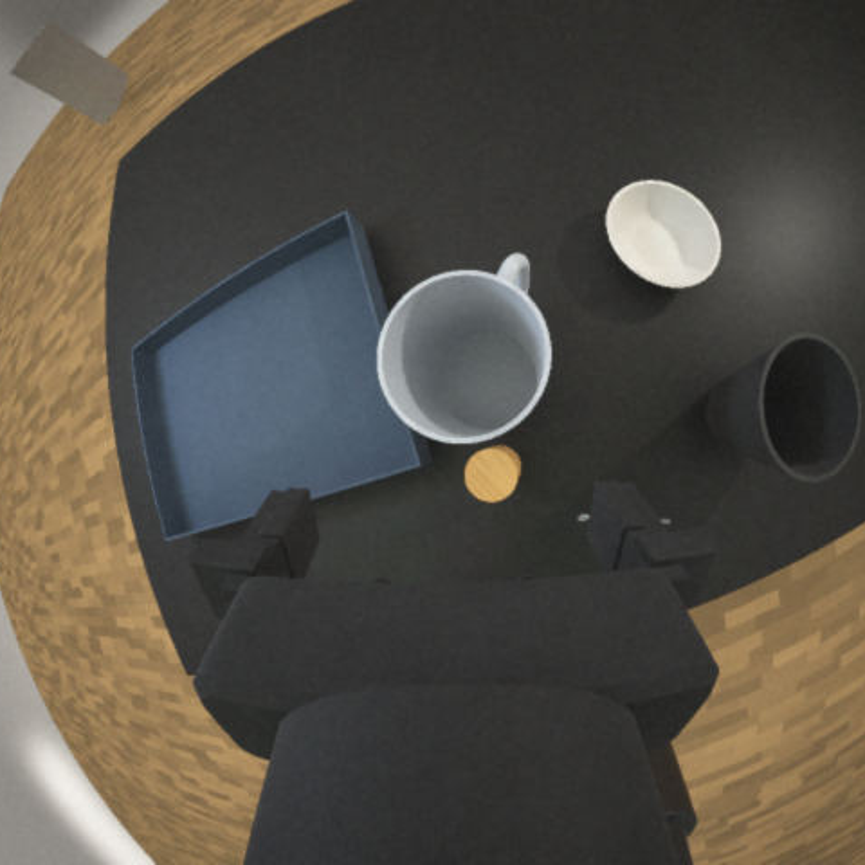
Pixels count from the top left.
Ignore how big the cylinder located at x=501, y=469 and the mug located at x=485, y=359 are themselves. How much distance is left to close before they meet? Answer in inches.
0.3 inches
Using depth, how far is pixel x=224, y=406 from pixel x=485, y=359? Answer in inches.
9.7 inches
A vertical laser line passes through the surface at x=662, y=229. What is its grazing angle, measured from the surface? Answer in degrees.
88°
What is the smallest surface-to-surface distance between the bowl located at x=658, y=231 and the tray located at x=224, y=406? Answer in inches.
6.9 inches
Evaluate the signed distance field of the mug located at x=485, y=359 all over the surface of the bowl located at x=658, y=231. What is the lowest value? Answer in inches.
2.7 inches
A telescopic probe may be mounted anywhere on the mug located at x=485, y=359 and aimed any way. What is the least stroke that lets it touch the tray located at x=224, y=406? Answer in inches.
0.7 inches
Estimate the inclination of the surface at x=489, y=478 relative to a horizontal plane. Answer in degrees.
0°
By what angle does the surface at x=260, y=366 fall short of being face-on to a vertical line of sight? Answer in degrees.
0°
